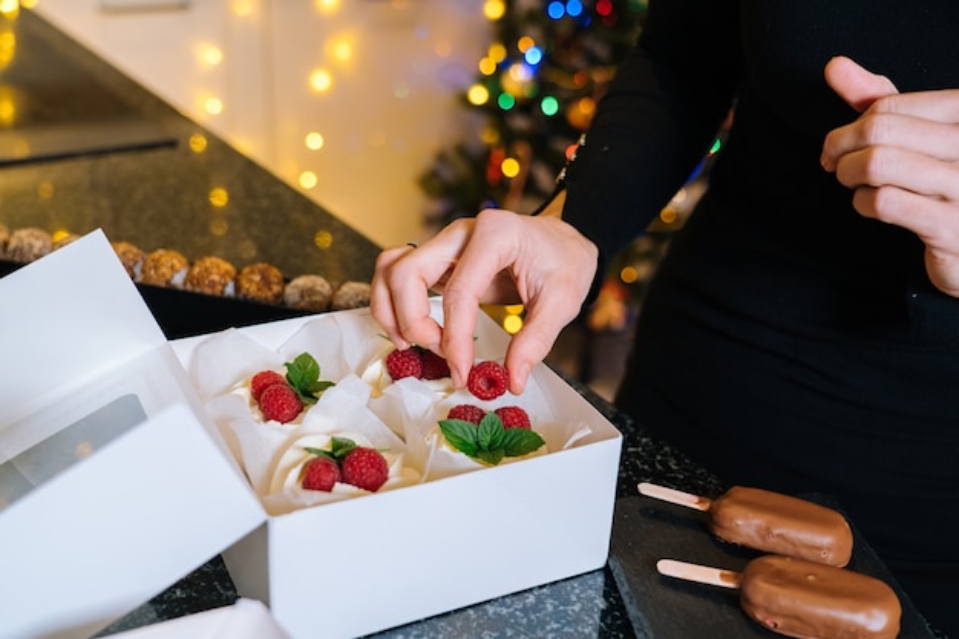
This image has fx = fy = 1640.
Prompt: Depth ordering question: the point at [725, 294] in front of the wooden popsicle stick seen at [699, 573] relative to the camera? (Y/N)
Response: N

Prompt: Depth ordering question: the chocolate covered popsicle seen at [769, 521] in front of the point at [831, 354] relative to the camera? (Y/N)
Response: Y

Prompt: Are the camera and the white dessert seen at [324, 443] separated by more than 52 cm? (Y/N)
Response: Y

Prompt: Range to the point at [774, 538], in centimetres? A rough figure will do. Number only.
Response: 74

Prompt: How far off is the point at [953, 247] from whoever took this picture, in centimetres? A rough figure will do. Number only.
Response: 75

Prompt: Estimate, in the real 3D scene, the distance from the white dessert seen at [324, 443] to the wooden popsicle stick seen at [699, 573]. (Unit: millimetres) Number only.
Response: 178

